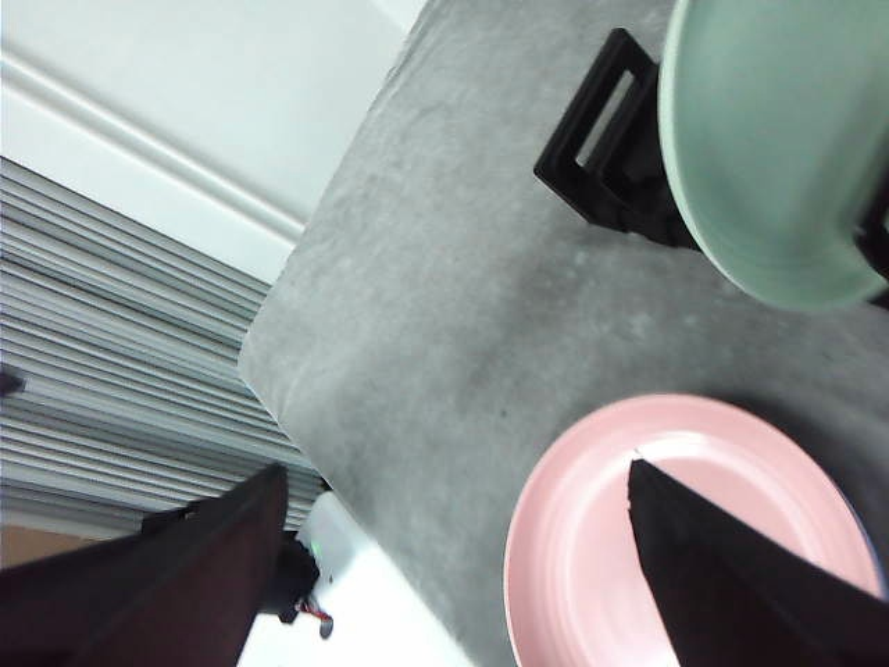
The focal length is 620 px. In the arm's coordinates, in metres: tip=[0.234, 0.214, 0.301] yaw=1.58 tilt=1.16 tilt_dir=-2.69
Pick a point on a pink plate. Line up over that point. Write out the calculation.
Pink plate: at (581, 607)
Going straight down, the gripper lands at: (876, 643)
Gap right in the picture ≈ -0.149 m
Gap up in the picture ≈ 0.033 m
Picture right, in the arm's axes = (cos(yaw), sin(yaw)) = (cos(1.58), sin(1.58)) = (-0.009, 1.000)
Picture up, in the arm's axes = (-sin(yaw), cos(yaw)) = (-1.000, -0.009)
Move = gap right · picture right + gap up · picture up = -0.149 · (-0.009, 1.000) + 0.033 · (-1.000, -0.009) = (-0.032, -0.149) m
Target = tip + move = (0.234, 0.214) + (-0.032, -0.149) = (0.202, 0.065) m
Distance to move = √((-0.032)² + (-0.149)²) = 0.152 m
Already lined up (within 0.02 m)? 0.152 ≥ 0.02, so no
